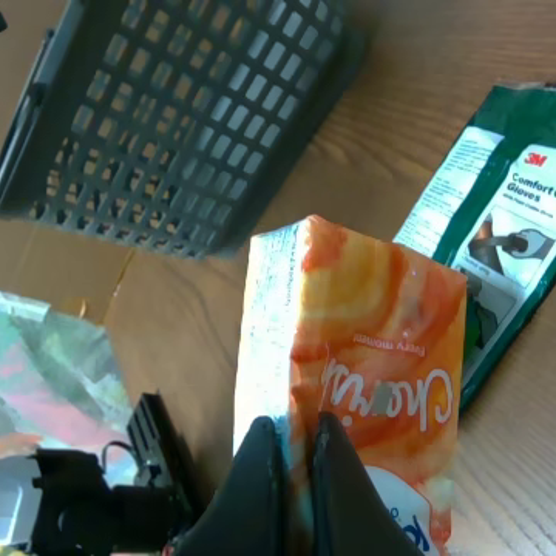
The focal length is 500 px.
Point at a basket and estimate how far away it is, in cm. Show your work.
Position in the image: (186, 90)
Edge pixels: (23, 95), (311, 135)
Size in the image = √((311 - 23)² + (135 - 95)²) = 291 px
True size ≈ 29.2 cm
Distance = focal length × true size / size in the image = 500 × 29.2 / 291 = 50.2 cm
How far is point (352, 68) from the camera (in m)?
0.55
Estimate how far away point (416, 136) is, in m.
0.45
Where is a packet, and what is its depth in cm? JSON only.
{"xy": [525, 184], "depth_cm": 32.9}
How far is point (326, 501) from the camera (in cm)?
6.4
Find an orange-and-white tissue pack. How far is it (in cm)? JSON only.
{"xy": [352, 317], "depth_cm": 10.5}
